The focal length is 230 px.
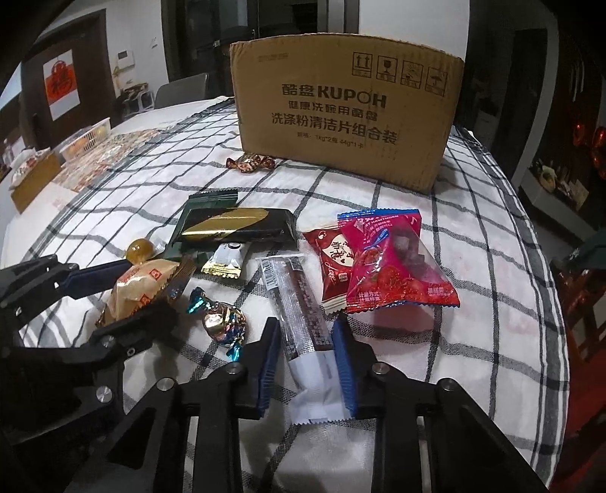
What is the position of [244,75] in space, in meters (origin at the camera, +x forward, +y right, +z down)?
(0.185, -0.067, -0.198)

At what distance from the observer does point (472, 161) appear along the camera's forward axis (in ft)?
0.99

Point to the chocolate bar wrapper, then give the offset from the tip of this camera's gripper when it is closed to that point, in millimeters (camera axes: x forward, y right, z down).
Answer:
(303,314), offset (-9, -3, -8)

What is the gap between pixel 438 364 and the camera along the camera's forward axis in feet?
0.37

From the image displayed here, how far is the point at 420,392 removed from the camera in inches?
2.59

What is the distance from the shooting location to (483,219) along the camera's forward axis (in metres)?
0.20

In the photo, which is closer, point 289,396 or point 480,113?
point 289,396

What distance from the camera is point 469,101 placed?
2.02 metres

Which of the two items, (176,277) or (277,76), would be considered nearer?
(176,277)

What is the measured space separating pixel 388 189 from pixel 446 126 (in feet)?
0.30

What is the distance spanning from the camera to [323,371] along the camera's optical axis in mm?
98

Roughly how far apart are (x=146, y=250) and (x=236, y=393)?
0.15 meters

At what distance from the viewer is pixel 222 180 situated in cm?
23.5

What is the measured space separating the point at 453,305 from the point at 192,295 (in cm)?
14.8

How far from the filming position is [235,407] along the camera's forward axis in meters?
0.06

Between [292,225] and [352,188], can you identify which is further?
[352,188]

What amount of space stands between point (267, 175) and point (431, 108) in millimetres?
179

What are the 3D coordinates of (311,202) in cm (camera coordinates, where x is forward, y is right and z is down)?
(20.5, 0.5, -5.2)
